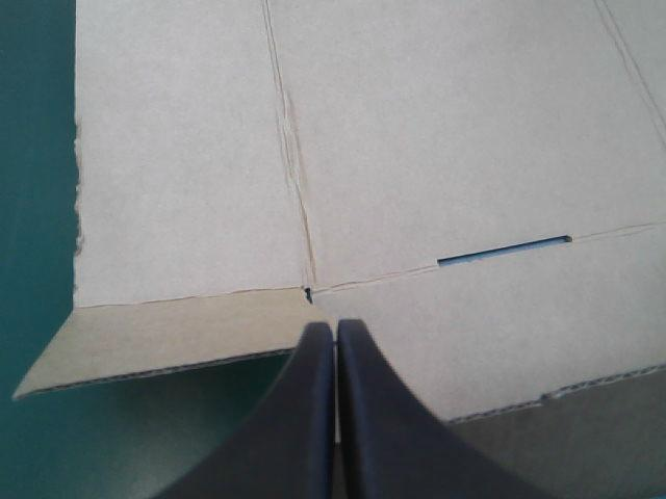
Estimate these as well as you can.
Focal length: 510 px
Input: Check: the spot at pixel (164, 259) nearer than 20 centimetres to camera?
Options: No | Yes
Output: No
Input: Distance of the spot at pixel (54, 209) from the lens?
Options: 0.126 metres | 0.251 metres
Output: 0.251 metres
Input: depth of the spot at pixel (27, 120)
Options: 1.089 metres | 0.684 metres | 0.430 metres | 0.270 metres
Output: 0.270 metres
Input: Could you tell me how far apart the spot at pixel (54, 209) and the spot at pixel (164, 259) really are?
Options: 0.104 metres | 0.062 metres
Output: 0.062 metres
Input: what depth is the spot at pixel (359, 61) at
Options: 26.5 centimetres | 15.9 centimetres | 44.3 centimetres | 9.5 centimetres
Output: 26.5 centimetres
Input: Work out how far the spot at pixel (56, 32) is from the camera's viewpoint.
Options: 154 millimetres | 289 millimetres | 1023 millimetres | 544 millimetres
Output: 289 millimetres
